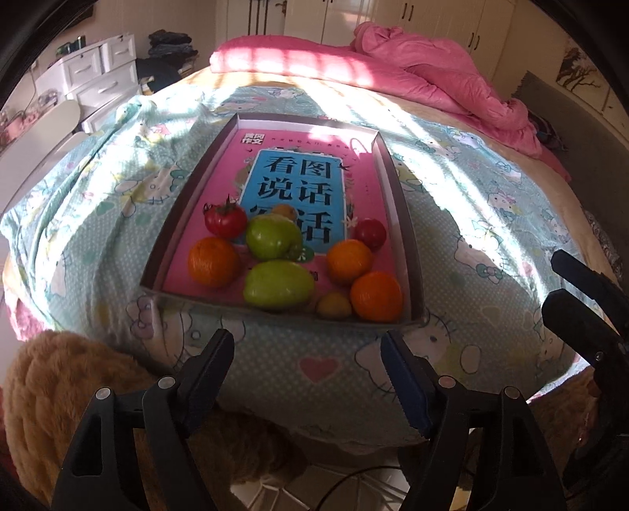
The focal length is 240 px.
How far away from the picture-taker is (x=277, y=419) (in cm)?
19.2

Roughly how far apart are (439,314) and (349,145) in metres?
0.26

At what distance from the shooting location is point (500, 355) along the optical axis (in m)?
0.18

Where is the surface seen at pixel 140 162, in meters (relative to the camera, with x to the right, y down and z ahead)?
(-0.251, -0.159, 0.271)

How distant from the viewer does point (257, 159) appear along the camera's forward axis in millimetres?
282

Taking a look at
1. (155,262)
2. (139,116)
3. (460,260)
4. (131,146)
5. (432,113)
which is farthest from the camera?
(432,113)

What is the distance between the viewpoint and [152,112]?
1.091 ft

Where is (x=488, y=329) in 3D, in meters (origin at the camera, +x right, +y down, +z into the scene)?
(0.187, 0.063, 0.198)

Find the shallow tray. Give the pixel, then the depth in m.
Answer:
(397, 185), 0.249 m

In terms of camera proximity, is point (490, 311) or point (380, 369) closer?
point (380, 369)

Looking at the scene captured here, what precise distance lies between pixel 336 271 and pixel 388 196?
133 millimetres

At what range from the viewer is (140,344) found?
166 millimetres

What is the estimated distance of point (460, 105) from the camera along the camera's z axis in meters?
0.58

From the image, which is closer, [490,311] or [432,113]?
[490,311]

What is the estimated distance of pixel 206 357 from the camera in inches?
3.34

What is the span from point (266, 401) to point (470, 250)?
0.29 m

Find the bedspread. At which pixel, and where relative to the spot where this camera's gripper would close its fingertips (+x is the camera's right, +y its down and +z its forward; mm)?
(491, 220), offset (291, -112, 171)

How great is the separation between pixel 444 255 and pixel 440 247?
0.01 meters

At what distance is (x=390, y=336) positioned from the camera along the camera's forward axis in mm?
105
